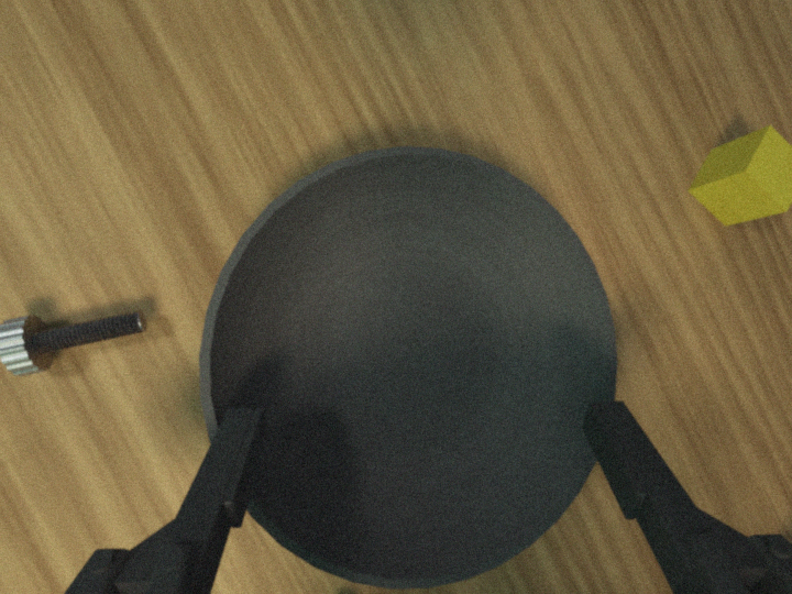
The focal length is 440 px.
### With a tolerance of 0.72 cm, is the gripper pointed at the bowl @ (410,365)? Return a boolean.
False

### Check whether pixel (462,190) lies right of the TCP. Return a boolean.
True

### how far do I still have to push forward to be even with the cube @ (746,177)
10.7 cm.

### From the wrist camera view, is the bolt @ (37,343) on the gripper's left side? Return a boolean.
True

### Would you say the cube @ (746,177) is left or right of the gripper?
Right.

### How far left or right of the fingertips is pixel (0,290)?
Left: 14.5 cm.

